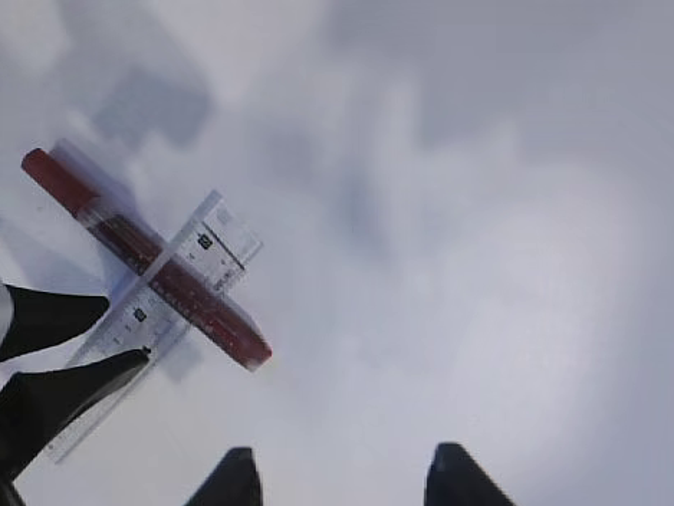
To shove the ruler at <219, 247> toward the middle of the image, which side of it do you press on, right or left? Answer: left
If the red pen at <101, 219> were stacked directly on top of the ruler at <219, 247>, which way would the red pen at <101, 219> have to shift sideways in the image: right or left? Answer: right
